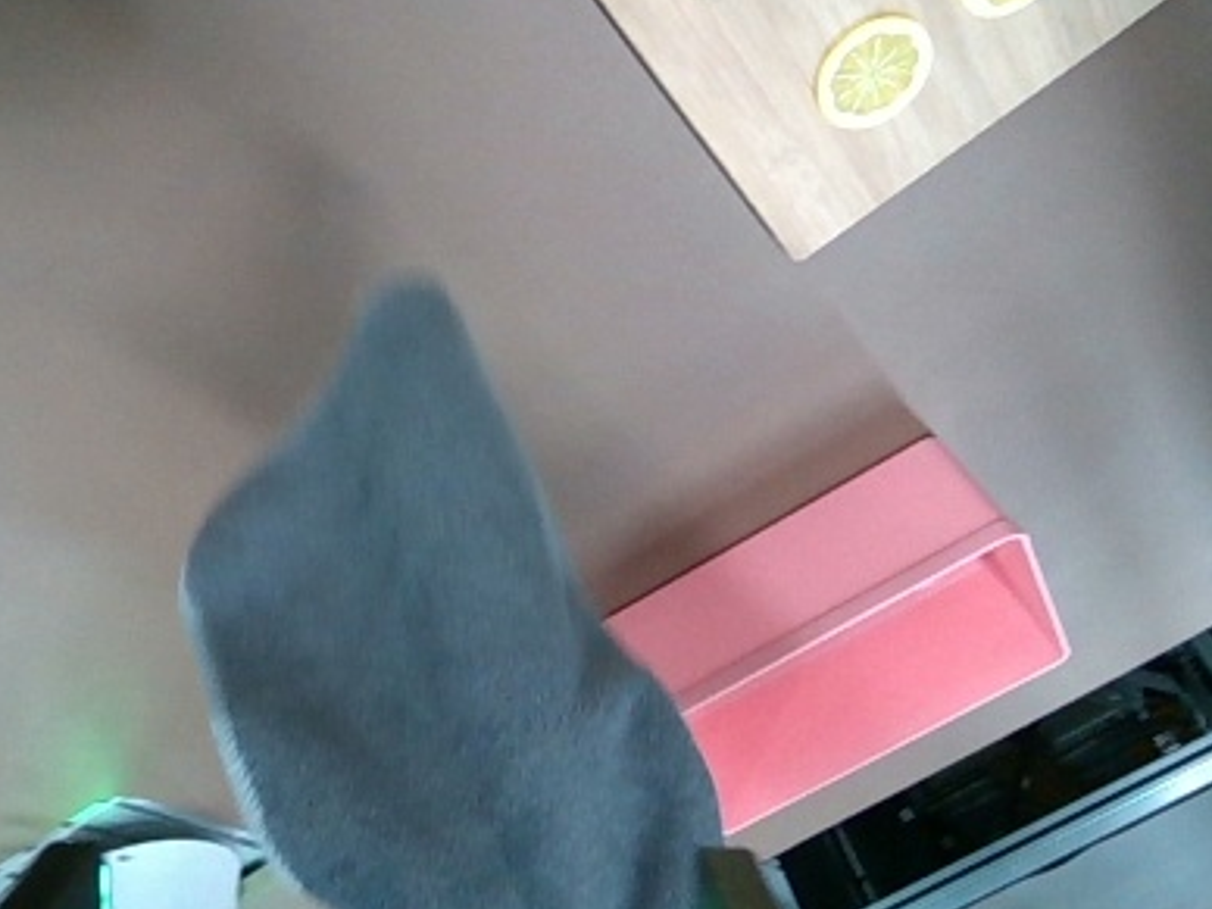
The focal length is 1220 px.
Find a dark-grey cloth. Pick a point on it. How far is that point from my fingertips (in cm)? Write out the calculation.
Where the fingertips would meet: pixel (402, 886), depth ≈ 16.4 cm
Dark-grey cloth: pixel (451, 757), depth ≈ 27.8 cm
Forward = object depth − fingertip depth = 27.8 − 16.4 = 11.4 cm
Right of the fingertips ≈ 0.4 cm
Down from the fingertips ≈ 1.3 cm
Distance = √(forward² + right² + down²) = √(11.4² + 0.4² + 1.3²) = 11.5 cm
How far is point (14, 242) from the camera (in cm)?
53.6
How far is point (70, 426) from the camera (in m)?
0.625
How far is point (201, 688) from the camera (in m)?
0.834
